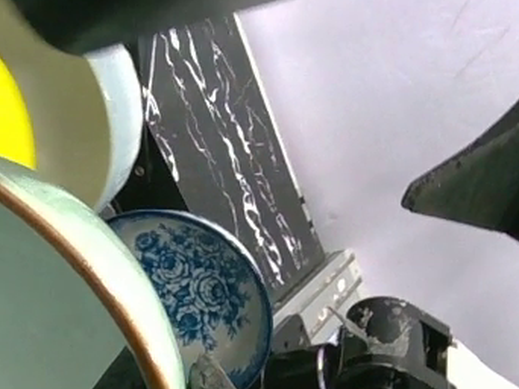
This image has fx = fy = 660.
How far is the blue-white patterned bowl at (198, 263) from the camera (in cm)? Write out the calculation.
Real size ≈ 10.3 cm
Opposite edges: (164, 210), (255, 379)
Size in pixels = √((255 - 164)² + (379 - 210)²) = 192 px
Depth = focal length × real size / size in pixels = 660 × 10.3 / 192 = 35.4 cm
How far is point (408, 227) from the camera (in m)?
0.74
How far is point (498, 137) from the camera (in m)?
0.31
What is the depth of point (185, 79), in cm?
56.7
